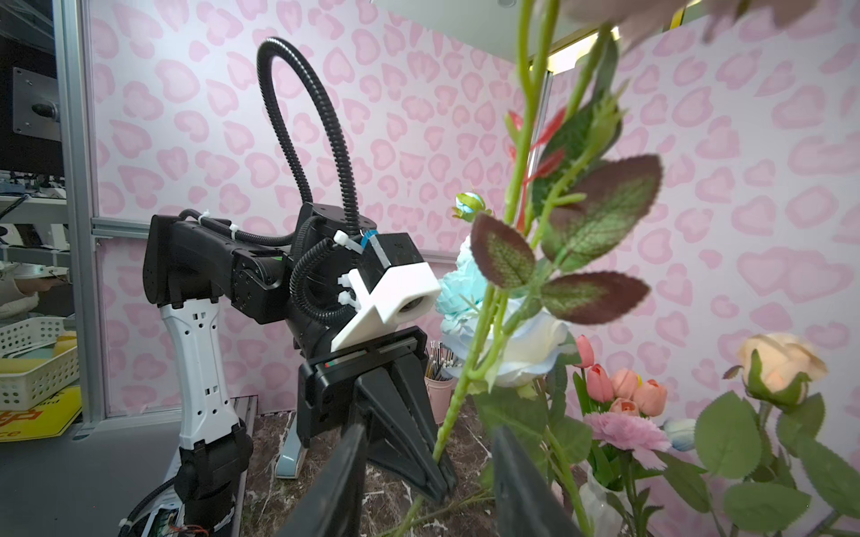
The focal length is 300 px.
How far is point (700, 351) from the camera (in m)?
0.565
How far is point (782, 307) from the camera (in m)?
0.477
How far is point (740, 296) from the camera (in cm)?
52.2
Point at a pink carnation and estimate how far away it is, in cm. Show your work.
Position in the image: (631, 433)
Opposite edges: (620, 449), (638, 417)
Size in the image = sqrt((638 - 620)^2 + (449 - 417)^2) = 37 px
Real size: about 3.3 cm
Depth = focal length * real size / size in the image = 300 * 3.3 / 37 = 26.8 cm
